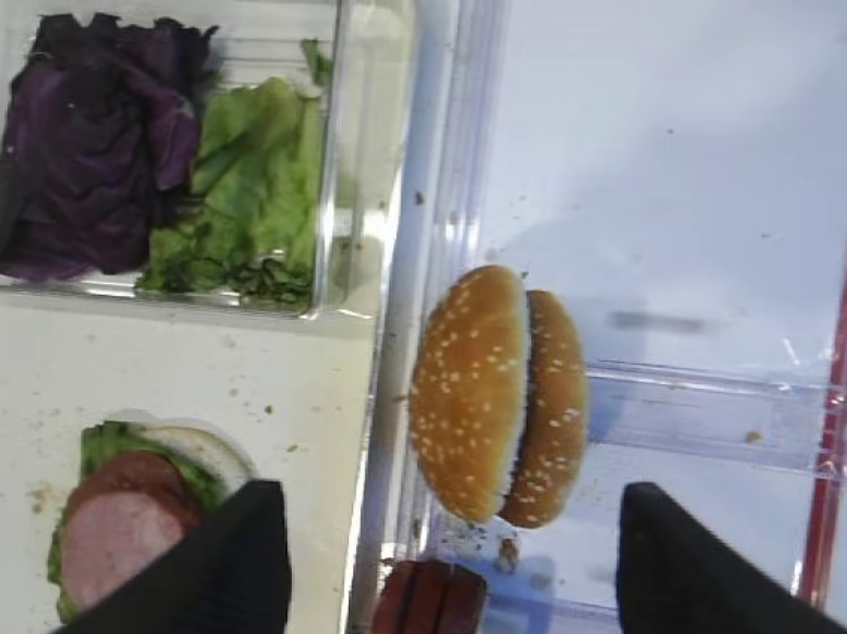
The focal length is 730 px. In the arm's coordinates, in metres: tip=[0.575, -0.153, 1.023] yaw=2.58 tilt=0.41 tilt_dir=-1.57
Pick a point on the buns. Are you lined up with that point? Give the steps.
Buns: at (499, 392)
Going straight down, the gripper lands at: (535, 425)
Offset right in the picture ≈ -0.010 m
Offset up in the picture ≈ 0.012 m
Picture right, in the arm's axes = (cos(yaw), sin(yaw)) = (cos(2.58), sin(2.58)) = (-0.846, 0.533)
Picture up, in the arm's axes = (-sin(yaw), cos(yaw)) = (-0.533, -0.846)
Move = offset right * picture right + offset up * picture up = -0.010 * (-0.846, 0.533) + 0.012 * (-0.533, -0.846) = (0.002, -0.015) m
New position = tip + move = (0.575, -0.153) + (0.002, -0.015) = (0.577, -0.168) m
Length of the move = sqrt(0.002^2 + (-0.015)^2) = 0.015 m
Lined up (within 0.02 m)? 0.015 < 0.02, so yes
